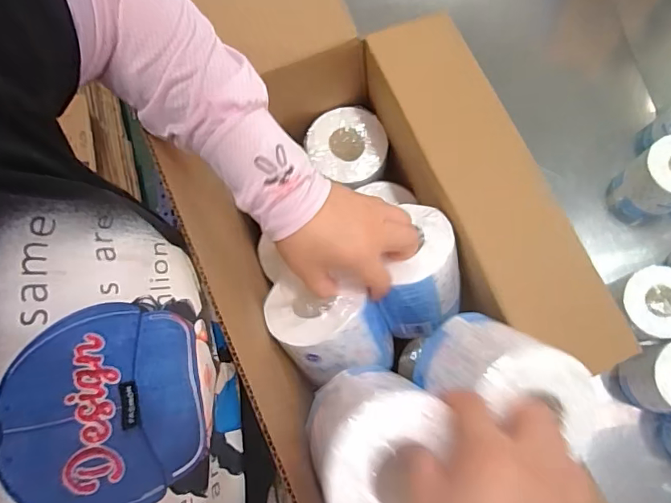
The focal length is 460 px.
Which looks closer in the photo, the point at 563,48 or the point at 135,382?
the point at 135,382

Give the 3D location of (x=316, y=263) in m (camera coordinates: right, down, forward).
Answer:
(-0.015, 0.010, 0.390)

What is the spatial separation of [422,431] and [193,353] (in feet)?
0.489

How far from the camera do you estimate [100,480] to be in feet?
0.705

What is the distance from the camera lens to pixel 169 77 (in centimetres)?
33.5

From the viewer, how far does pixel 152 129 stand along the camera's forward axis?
0.358 m

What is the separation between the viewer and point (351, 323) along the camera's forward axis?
1.335ft

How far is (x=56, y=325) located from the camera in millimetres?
215

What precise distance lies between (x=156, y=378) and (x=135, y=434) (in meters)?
0.028

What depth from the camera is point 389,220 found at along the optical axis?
1.314 ft

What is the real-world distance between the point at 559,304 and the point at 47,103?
0.477m

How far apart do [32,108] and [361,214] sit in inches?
9.16

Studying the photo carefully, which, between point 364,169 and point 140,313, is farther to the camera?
point 364,169

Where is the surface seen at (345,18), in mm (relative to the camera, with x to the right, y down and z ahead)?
(12, -245, 487)

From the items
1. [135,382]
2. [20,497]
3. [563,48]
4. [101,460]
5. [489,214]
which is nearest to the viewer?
[20,497]

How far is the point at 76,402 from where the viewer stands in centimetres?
21.9

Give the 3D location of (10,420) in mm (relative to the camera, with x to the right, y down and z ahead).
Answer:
(-130, 68, 199)

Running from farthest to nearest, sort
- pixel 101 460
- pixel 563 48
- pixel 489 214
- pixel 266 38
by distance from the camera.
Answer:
pixel 563 48, pixel 489 214, pixel 266 38, pixel 101 460

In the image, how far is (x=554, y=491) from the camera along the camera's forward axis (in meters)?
0.244

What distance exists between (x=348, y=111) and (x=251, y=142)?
0.271 meters

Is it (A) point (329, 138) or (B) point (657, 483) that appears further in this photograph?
(B) point (657, 483)

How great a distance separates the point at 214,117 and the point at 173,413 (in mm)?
205

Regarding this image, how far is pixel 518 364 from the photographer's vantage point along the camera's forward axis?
0.982 ft
